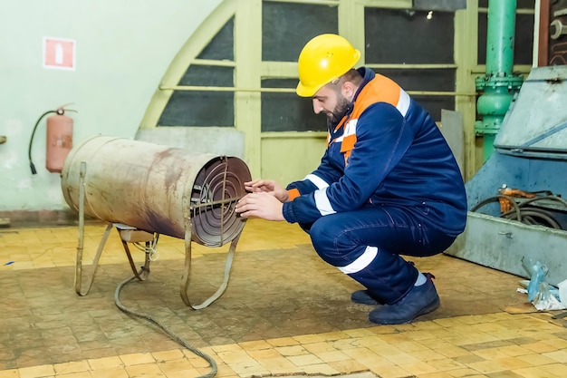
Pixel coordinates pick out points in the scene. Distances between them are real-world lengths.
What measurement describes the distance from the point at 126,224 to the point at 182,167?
55 cm

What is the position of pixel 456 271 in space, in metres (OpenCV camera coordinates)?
(1.08, 0.52, 4.41)

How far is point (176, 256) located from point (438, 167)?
215cm

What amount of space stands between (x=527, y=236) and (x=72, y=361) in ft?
8.70

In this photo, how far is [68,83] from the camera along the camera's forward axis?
599 cm

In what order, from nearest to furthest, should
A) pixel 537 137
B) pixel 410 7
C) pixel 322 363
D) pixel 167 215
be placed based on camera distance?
pixel 322 363 < pixel 167 215 < pixel 537 137 < pixel 410 7

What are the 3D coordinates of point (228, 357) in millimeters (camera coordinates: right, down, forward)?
(-221, 680, 2844)

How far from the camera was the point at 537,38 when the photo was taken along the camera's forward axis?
218 inches

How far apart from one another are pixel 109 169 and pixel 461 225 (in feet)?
5.80

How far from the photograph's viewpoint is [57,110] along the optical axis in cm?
593

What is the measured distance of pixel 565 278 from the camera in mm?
3836

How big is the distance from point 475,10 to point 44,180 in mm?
4570

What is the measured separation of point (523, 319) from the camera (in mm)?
3414

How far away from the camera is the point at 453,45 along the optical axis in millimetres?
7359

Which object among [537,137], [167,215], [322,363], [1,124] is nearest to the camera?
[322,363]

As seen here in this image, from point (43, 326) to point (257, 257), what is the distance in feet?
5.94

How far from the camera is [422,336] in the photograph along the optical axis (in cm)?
313

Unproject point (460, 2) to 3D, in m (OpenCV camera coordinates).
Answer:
(1.80, -1.89, 7.15)

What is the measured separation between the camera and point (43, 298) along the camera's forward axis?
12.1 ft

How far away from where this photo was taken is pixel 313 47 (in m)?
3.28

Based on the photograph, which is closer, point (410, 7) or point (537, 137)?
point (537, 137)

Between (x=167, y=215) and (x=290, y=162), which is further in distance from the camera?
(x=290, y=162)

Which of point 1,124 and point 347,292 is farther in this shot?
point 1,124
